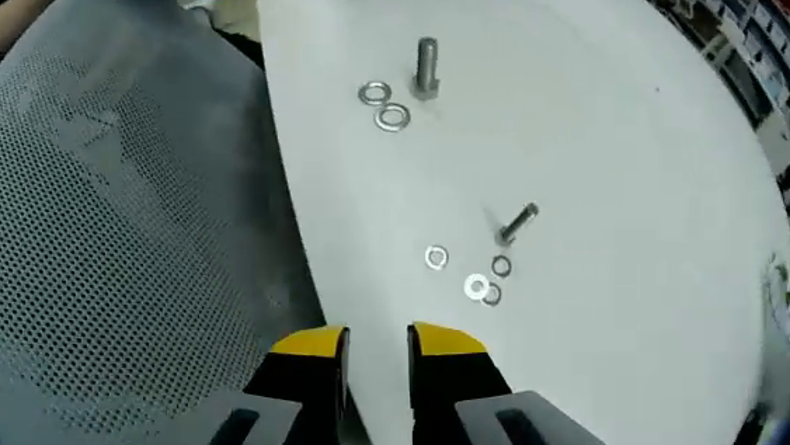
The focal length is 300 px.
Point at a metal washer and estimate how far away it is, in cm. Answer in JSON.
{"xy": [390, 107], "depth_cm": 30.4}
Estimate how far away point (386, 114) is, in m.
0.300
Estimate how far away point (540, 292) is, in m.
0.208
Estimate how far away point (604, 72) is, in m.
0.321
